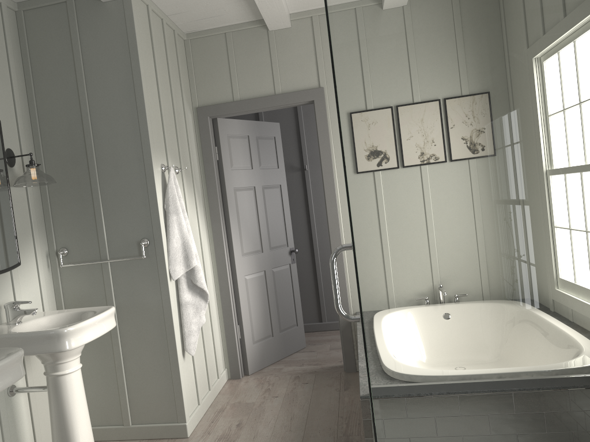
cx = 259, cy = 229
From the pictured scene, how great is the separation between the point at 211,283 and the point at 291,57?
185 cm

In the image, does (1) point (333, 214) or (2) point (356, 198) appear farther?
(1) point (333, 214)

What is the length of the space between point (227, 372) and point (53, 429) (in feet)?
5.64

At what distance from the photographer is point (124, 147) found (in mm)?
3089

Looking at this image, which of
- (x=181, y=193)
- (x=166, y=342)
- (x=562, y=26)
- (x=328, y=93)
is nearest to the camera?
(x=562, y=26)

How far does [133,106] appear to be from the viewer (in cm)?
306

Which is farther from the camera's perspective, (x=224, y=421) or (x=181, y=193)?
(x=181, y=193)

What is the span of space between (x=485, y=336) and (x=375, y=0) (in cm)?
70

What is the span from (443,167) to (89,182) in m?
2.57

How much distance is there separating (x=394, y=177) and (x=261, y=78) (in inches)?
122

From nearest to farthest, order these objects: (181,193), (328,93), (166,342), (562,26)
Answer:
(562,26) < (166,342) < (181,193) < (328,93)

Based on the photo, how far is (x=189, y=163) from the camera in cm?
379

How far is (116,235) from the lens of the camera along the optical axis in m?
3.13

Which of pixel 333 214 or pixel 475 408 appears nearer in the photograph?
pixel 475 408

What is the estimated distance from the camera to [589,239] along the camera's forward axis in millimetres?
970

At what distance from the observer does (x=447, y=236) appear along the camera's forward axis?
1015 mm

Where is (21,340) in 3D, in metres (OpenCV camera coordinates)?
(-1.12, 0.52, 2.39)

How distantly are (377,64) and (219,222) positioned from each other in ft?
10.1

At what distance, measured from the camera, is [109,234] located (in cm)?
314

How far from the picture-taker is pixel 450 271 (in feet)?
3.34

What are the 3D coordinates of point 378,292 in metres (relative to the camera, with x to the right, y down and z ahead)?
(0.24, 0.13, 1.05)

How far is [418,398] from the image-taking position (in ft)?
3.43

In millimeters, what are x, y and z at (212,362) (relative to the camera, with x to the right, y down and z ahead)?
(-349, 1004, 3814)
